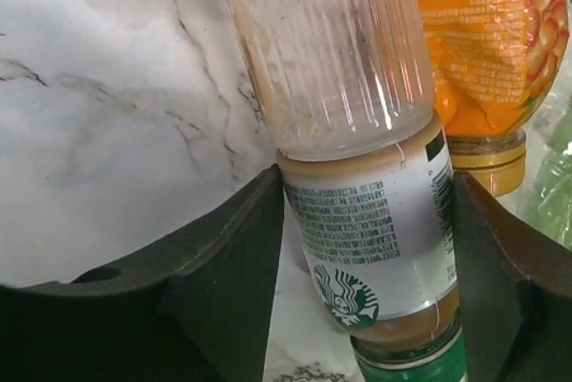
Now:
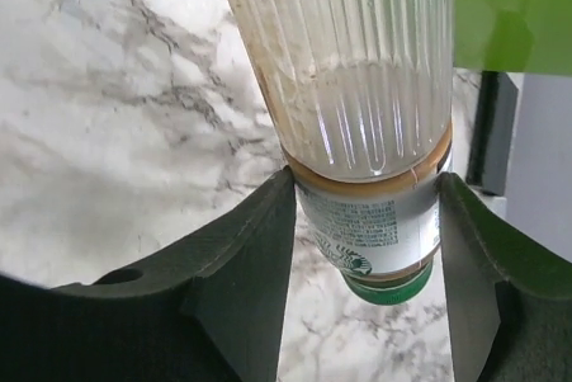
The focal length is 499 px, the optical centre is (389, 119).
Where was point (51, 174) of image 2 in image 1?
out of view
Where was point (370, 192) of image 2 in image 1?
moved
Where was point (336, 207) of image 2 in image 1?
moved
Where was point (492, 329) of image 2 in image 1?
on the gripper
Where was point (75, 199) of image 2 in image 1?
out of view
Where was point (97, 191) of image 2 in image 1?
out of view
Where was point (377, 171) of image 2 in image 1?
moved
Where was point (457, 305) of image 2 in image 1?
on the gripper
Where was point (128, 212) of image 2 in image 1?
out of view
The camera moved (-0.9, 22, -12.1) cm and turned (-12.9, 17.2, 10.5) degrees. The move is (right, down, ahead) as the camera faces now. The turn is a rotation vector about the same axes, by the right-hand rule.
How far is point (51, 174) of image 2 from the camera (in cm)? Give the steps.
Match in image 1: out of view, so can't triangulate
Depth ≈ 19.7 cm
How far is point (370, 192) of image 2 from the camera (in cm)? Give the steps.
Match in image 1: it moved, so can't triangulate
Depth ≈ 13.3 cm
